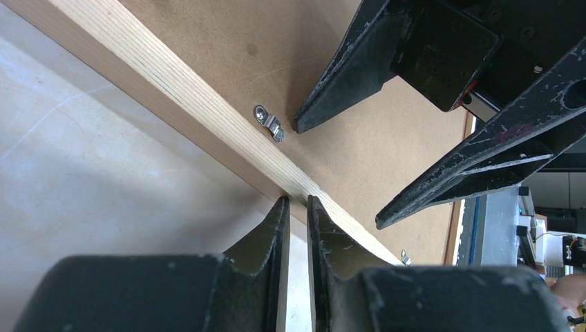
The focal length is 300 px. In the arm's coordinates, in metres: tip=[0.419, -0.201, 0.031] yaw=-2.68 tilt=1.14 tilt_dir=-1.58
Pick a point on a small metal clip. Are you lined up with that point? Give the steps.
Small metal clip: at (267, 120)
Spot straight below the gripper: (297, 204)
Offset right in the picture ≈ -0.017 m
Offset up in the picture ≈ 0.040 m
Picture right, in the arm's axes = (cos(yaw), sin(yaw)) = (cos(-2.68), sin(-2.68)) = (-0.895, -0.445)
Picture up, in the arm's axes = (-sin(yaw), cos(yaw)) = (0.445, -0.895)
Move = offset right * picture right + offset up * picture up = -0.017 * (-0.895, -0.445) + 0.040 * (0.445, -0.895) = (0.033, -0.028) m
New position = tip + move = (0.419, -0.201) + (0.033, -0.028) = (0.452, -0.229) m
Length of the move = sqrt(0.033^2 + (-0.028)^2) = 0.043 m
Lined up (within 0.02 m)? 0.043 >= 0.02, so no
